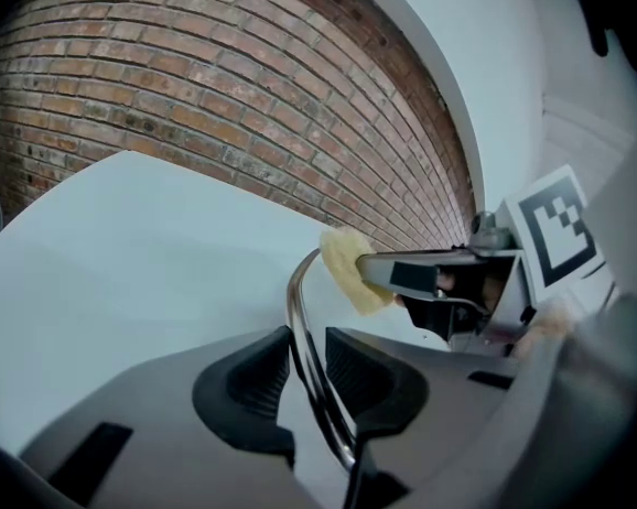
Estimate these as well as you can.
Q: How far is point (x=280, y=155) from me, looking through this camera?
A: around 17.9 inches
Q: Less than 9 inches between the lens and point (x=231, y=320)? (Y/N)
A: Y
Q: How far is point (x=235, y=150) from point (x=302, y=203)?
A: around 11.4 inches
Q: Is point (x=327, y=100) farther from the camera than point (x=302, y=203)? (Y/N)
A: N
Q: How do point (x=374, y=303) and point (x=235, y=150) compare, which is closer to the camera?
A: point (x=374, y=303)
